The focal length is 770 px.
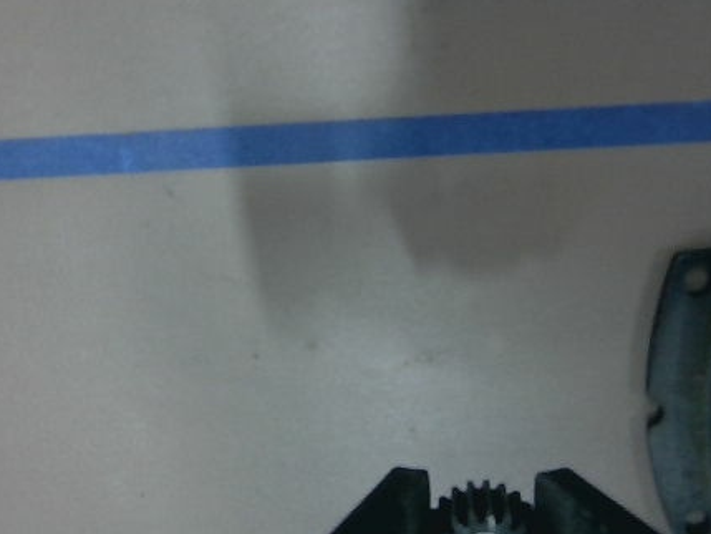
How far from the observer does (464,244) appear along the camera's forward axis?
187 mm

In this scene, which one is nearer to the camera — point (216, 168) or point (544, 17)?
point (544, 17)

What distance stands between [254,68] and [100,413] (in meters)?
0.103

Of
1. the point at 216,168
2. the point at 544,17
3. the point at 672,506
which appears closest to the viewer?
the point at 544,17

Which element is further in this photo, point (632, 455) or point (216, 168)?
point (632, 455)

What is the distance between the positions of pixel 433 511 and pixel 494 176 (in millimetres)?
77

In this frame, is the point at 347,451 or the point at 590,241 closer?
the point at 590,241

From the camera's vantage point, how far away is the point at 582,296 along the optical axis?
0.623ft

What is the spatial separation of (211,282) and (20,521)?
0.316 ft

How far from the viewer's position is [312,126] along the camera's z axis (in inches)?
6.99

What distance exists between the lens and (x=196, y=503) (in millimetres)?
224

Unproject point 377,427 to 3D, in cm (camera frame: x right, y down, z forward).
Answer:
(0.6, 4.3, 21.0)

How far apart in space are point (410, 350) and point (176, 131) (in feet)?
0.260

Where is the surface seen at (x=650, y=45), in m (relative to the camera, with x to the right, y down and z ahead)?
(0.066, -0.049, 0.164)

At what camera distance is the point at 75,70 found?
0.177 m

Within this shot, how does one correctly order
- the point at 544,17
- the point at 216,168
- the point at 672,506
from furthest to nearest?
the point at 672,506, the point at 216,168, the point at 544,17

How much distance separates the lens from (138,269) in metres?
0.196

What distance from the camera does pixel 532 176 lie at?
7.03 inches

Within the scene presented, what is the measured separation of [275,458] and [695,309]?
0.118 m

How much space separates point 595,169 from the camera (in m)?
0.177

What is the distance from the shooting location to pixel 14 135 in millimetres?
184

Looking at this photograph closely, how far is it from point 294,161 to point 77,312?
70 millimetres

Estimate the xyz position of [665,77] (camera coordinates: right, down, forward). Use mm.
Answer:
(70, -43, 167)
